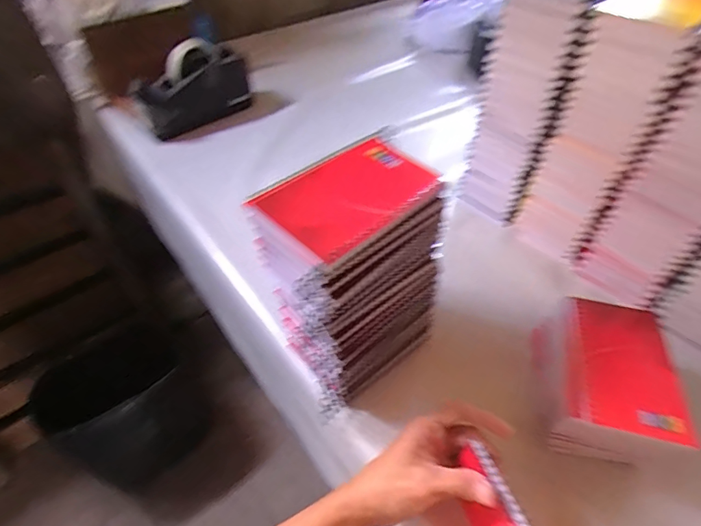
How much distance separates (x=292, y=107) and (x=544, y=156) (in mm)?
442

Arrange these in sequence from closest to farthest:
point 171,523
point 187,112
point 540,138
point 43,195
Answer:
point 540,138 → point 187,112 → point 43,195 → point 171,523

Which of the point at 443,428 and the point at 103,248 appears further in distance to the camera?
the point at 103,248

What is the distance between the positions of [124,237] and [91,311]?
191 mm

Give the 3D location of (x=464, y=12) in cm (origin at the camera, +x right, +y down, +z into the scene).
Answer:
(24.9, -54.7, 93.4)

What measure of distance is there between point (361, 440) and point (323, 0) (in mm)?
1352

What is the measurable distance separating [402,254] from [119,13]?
74.1cm

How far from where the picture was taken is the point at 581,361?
0.367 m

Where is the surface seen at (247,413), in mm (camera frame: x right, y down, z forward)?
(-286, 418, 1189)

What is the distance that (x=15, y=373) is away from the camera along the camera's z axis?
0.968 meters

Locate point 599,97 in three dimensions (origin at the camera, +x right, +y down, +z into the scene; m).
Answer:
(0.249, -0.166, 0.428)

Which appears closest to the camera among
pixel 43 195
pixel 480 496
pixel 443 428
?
pixel 480 496

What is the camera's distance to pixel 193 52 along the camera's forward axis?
2.254 ft

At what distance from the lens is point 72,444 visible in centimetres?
80.4

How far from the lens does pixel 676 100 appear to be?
37.3cm

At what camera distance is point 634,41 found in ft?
1.229

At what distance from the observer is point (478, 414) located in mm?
332

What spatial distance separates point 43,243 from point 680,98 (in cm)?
111.5

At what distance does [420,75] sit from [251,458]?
1.024m

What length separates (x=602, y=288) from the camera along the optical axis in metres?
0.516

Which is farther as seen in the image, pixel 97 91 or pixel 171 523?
pixel 171 523

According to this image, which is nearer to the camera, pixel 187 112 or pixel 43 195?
pixel 187 112

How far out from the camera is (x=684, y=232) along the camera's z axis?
42.8cm
